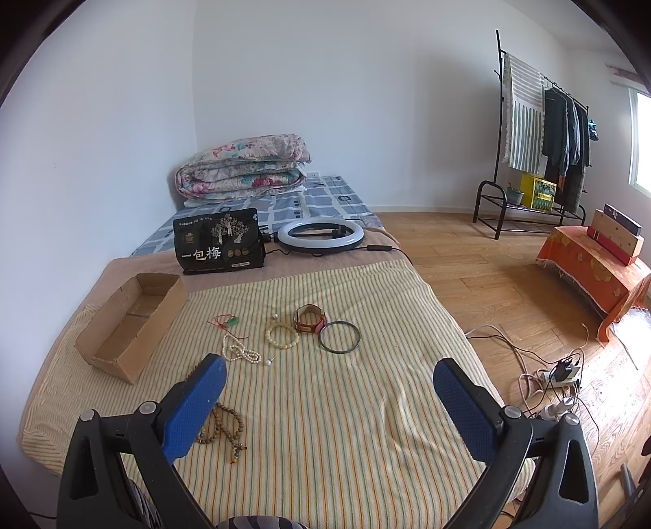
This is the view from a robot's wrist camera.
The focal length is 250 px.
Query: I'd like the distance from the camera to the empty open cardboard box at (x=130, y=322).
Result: 16.9 inches
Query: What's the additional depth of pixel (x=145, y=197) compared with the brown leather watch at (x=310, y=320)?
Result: 17.0 inches
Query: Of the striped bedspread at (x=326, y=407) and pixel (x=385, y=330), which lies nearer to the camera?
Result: the striped bedspread at (x=326, y=407)
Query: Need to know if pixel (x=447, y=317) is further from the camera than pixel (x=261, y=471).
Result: yes
